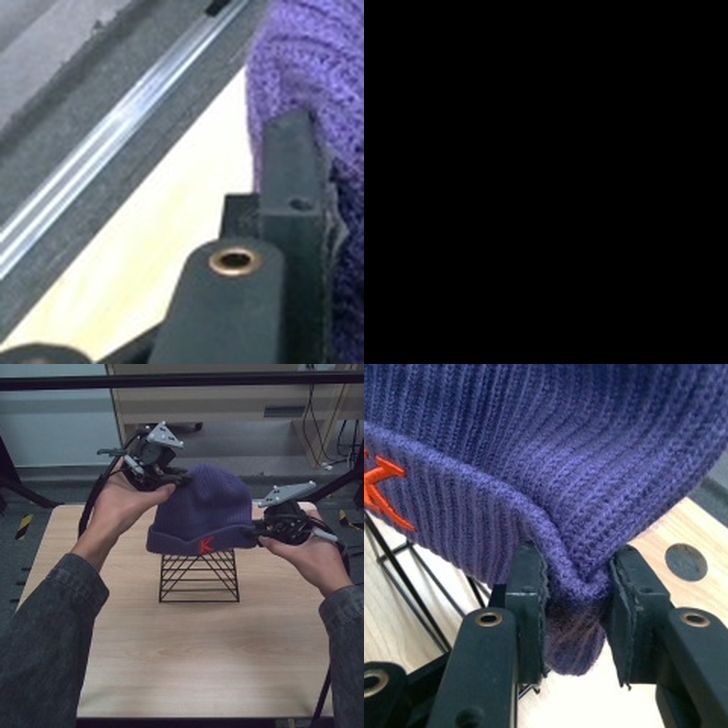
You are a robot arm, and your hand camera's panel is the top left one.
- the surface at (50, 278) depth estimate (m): 1.23
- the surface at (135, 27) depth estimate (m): 1.51
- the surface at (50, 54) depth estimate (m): 1.54
